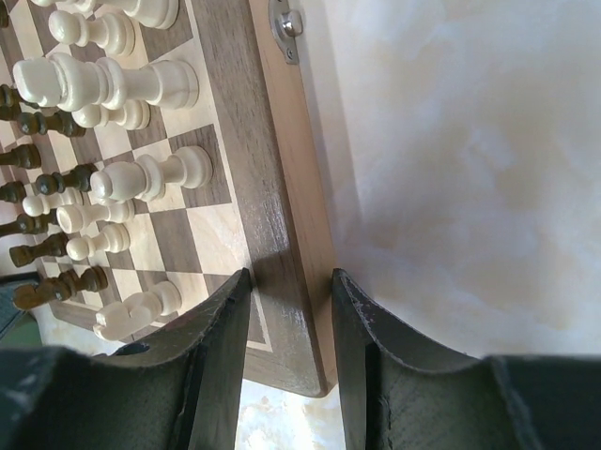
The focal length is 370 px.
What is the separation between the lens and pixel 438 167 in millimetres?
119

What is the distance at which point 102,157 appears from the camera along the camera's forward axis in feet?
0.668

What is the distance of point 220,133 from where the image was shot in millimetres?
145

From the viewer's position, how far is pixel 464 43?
105mm

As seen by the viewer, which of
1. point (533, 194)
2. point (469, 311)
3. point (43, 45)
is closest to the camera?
point (533, 194)

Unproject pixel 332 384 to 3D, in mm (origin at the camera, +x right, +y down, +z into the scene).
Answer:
(14, 66, 153)

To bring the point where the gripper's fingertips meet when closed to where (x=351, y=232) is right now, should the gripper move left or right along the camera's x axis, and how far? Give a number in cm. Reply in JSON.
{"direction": "right", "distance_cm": 2.4}

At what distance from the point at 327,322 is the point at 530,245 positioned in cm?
7.8

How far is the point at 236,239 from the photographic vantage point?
0.513ft

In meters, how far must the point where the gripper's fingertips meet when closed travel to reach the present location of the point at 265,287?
0.012

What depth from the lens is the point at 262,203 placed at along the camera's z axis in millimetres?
141

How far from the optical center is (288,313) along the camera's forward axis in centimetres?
14.7

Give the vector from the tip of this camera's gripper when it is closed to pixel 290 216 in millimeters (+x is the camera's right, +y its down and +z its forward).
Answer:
(0, -25, -13)

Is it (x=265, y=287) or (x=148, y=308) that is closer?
(x=265, y=287)

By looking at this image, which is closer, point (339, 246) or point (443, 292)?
point (443, 292)

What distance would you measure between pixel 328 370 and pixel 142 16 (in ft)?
0.517

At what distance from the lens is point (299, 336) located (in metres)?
0.148

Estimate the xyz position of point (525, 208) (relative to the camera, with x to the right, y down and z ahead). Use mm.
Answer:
(66, -6, 107)

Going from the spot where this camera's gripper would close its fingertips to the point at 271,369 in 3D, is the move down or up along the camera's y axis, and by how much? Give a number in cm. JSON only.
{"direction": "down", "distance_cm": 4.4}

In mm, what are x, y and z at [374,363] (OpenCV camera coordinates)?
(14, 25, 69)

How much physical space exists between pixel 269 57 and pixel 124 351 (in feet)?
0.344

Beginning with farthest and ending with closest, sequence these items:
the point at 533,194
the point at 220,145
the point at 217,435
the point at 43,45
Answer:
the point at 43,45 → the point at 220,145 → the point at 533,194 → the point at 217,435

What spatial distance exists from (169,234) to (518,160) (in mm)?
155

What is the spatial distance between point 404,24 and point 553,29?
4.0cm

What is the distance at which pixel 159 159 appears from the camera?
174 mm

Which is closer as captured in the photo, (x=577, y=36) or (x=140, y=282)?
(x=577, y=36)

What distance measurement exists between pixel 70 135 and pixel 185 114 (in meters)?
0.098
